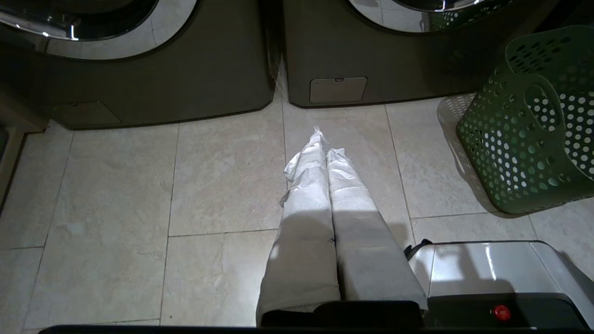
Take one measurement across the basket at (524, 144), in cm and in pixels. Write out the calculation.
Physical size: about 44.1 cm
Edge pixels: (524, 35), (524, 214)
Size in the image = 214 - 35 = 179 px
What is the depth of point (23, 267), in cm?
82.8
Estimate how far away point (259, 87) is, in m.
0.91
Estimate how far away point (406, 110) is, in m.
1.00
